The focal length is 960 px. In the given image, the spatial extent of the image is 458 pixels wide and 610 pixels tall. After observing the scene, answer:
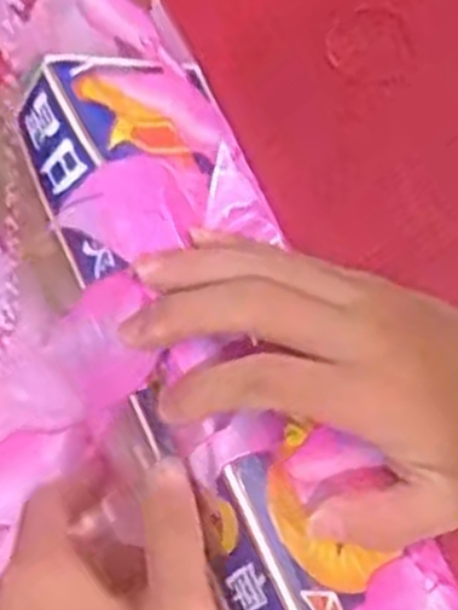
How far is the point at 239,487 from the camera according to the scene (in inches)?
13.48

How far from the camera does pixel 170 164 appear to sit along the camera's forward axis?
1.352 ft

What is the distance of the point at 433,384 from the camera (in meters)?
0.37

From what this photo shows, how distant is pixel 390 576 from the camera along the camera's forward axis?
1.163 feet

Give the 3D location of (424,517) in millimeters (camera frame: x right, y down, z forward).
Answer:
(75, 82, 361)

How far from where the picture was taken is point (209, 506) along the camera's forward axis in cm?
35.1

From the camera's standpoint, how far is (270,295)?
0.36 meters

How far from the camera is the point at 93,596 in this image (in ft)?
0.96

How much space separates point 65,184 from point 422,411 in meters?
0.17

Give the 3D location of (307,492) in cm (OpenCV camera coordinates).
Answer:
(3.0, 7.2, 36.2)

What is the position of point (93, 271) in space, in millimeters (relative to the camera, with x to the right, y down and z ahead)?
(-56, -12, 402)

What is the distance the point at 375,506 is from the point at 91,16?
0.25 metres

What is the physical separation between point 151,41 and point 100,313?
136mm

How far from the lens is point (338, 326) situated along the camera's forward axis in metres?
0.36

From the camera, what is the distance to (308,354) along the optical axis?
35.5 cm

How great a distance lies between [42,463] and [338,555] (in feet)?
0.47
